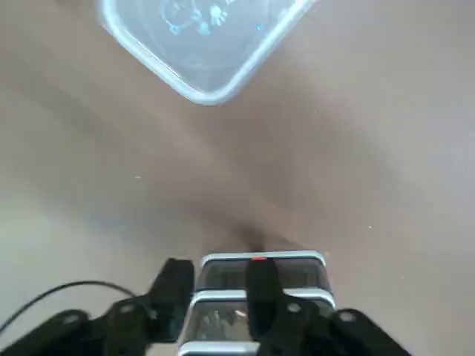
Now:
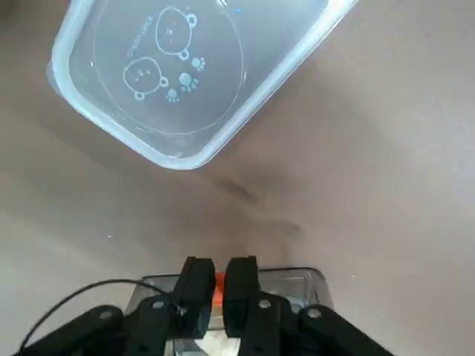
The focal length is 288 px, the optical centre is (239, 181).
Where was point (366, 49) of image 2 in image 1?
out of view
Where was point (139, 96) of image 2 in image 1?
[174, 29]
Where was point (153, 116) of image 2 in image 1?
[184, 49]
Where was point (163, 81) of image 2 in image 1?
[196, 14]
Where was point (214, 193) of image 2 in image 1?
[234, 131]
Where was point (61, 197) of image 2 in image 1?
[95, 131]
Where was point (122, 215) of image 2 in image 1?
[147, 152]
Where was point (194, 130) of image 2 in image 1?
[220, 64]
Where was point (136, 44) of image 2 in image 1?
out of view
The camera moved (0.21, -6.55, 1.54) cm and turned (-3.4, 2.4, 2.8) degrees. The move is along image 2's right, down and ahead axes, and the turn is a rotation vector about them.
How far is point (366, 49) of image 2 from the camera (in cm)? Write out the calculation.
In image 1: out of view, so can't triangulate
Depth ≈ 16.5 cm
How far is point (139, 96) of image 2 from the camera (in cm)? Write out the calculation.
In image 1: (174, 29)
Lens distortion: small
Without the rotation = (174, 29) rotated by (3.4, -2.4, -2.8) degrees = (151, 8)
Parallax in y = 8 − 96 = -88 px
Pixels from centre = 8 − 181 = -173 px
Depth = (focal length × move down − pixels from centre × move ahead) ÷ parallax = (288 × (-6.55) − (-173) × 1.54) ÷ (-88) = (-1886.4 − (-266.42)) ÷ (-88) = -1619.98 ÷ (-88) = 18.4 cm
